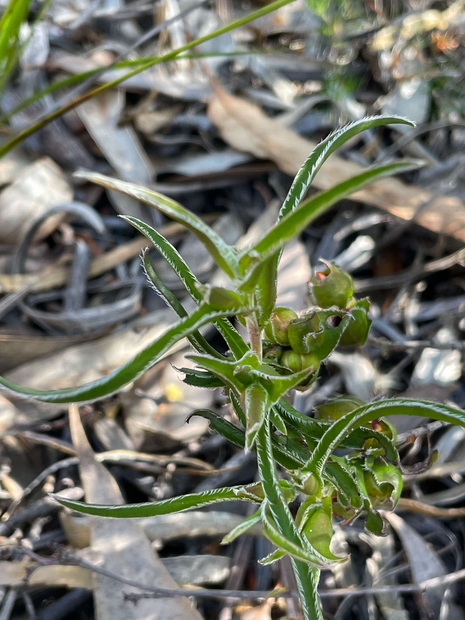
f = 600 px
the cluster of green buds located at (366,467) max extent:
20 mm
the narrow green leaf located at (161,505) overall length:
28 mm
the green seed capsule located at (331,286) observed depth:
93 mm
